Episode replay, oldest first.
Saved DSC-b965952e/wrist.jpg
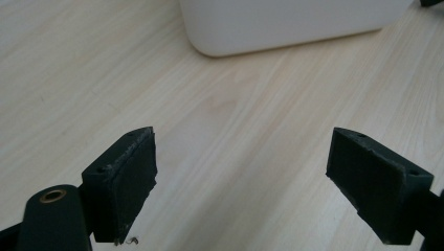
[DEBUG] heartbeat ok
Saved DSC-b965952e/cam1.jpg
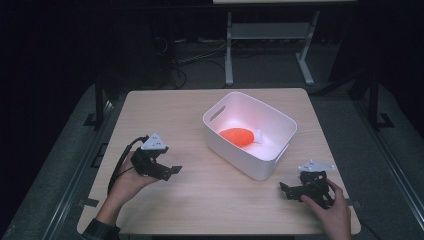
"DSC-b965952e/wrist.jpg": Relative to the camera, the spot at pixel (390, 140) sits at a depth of 8 inches.
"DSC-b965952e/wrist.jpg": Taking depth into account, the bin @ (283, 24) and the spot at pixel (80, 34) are 10 inches apart.
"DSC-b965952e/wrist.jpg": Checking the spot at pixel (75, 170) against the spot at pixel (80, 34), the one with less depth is the spot at pixel (75, 170).
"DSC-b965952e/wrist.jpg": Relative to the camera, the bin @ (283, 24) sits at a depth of 9 inches.
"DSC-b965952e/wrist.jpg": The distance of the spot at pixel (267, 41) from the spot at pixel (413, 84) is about 6 inches.
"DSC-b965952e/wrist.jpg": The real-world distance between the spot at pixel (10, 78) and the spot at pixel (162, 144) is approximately 8 inches.
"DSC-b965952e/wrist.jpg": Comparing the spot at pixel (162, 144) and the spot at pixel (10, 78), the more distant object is the spot at pixel (10, 78).
